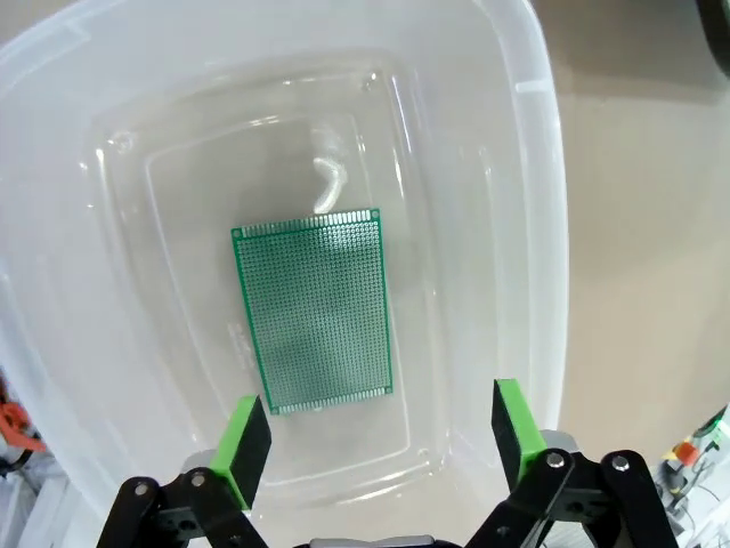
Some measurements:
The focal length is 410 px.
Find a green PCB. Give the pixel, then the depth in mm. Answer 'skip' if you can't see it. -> (314, 312), 234 mm
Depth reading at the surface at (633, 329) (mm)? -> 309 mm
